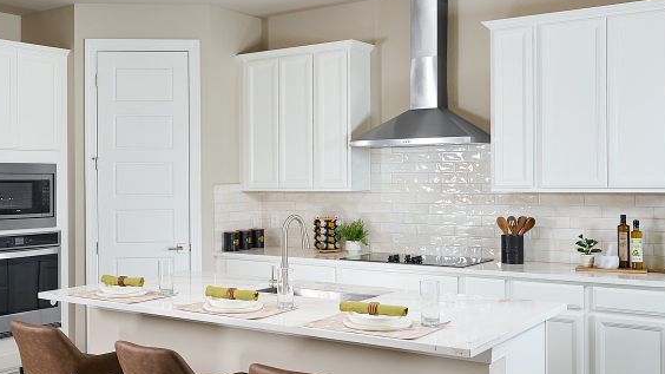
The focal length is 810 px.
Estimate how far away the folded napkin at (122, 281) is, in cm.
403.9
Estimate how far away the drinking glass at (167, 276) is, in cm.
392.0
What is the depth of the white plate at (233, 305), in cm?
347.7
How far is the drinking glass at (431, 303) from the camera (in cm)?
306.6
